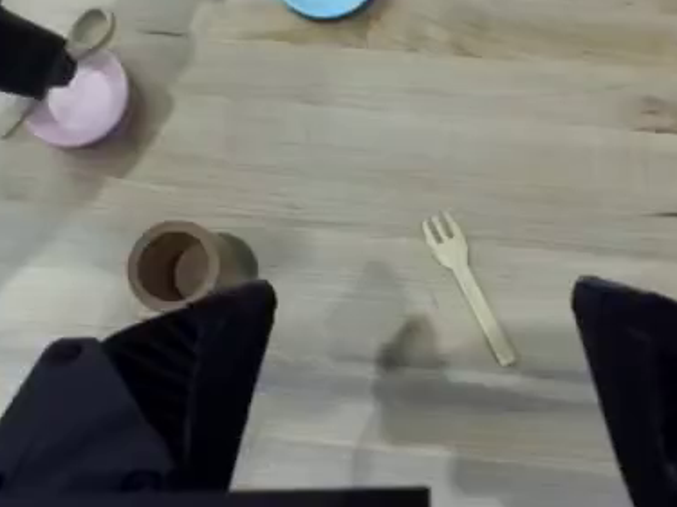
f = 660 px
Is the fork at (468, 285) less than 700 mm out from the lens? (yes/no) yes
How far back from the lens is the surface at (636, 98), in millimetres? around 446 mm
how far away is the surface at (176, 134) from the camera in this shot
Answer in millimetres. around 494 mm
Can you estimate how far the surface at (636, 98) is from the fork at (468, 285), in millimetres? around 181 mm
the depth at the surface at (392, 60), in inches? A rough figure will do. around 19 in
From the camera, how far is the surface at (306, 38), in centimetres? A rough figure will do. around 49 cm
